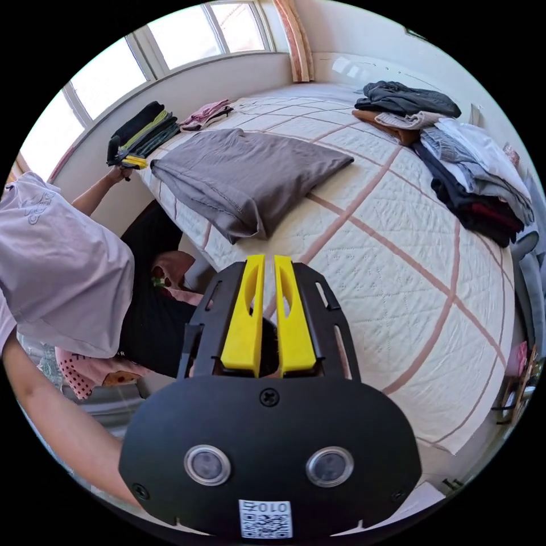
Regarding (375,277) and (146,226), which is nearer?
(375,277)

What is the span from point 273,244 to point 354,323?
13.3 cm

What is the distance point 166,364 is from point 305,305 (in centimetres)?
31.1

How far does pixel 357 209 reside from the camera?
0.615 feet

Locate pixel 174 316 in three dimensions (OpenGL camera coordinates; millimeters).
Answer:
(-205, -79, -288)

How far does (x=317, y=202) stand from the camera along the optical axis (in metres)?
0.205

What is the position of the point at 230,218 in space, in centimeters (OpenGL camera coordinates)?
(-6.0, 8.2, -20.5)

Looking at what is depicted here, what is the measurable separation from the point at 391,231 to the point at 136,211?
1712 mm

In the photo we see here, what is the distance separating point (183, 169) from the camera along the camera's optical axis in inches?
12.25

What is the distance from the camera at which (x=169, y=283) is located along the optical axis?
0.465m

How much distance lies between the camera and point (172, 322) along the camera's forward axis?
0.911ft

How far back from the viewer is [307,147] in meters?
0.242

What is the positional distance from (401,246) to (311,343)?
0.591ft

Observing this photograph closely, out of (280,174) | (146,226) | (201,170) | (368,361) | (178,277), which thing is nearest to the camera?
(368,361)

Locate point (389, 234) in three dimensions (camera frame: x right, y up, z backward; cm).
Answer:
(14.7, 5.6, -16.6)

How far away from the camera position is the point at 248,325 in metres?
0.073

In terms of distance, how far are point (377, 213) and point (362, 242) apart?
5.9 centimetres

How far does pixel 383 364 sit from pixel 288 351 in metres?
0.133

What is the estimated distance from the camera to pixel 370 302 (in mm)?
147

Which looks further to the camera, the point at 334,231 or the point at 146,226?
the point at 146,226

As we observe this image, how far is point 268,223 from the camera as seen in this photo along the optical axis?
0.202 metres

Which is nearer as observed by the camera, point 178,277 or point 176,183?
point 176,183

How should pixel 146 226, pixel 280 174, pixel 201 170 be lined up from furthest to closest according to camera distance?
pixel 146 226 > pixel 201 170 > pixel 280 174
